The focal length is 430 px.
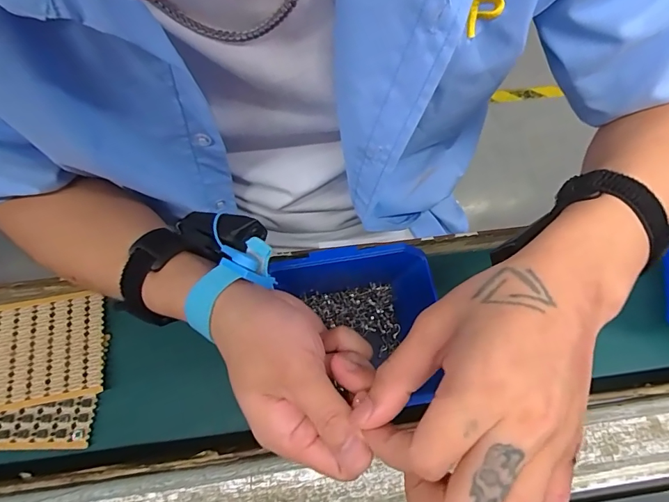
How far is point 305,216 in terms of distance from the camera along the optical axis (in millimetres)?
435

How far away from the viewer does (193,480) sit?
276 mm

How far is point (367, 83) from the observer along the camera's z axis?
234 millimetres

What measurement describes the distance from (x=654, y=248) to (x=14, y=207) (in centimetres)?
43.1

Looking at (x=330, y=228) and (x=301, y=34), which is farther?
(x=330, y=228)

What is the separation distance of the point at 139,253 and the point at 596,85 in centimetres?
32.4

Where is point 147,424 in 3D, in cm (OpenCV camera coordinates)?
(-15.5, 14.6, 36.7)

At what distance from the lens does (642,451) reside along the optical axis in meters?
0.279

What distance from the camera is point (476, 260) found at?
398 mm

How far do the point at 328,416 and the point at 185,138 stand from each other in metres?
0.219

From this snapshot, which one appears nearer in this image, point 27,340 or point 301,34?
point 301,34

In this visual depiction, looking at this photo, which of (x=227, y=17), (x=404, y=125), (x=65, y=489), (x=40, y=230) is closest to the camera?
(x=227, y=17)

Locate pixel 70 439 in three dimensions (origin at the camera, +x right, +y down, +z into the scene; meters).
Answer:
(-0.203, 0.146, 0.341)

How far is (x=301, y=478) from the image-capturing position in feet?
0.904

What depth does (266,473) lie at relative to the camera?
0.908 ft

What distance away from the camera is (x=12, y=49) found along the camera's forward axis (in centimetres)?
22.2

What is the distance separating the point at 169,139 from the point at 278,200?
0.122m

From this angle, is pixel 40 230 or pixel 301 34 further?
pixel 40 230

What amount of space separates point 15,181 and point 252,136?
0.167 metres

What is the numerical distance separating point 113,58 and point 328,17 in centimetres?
12.5

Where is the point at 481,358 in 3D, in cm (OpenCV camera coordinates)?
(5.8, 4.2, 16.2)

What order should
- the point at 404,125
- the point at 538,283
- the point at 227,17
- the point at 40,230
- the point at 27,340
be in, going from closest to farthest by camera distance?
the point at 538,283, the point at 227,17, the point at 404,125, the point at 40,230, the point at 27,340

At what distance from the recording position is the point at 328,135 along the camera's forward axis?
1.149 ft
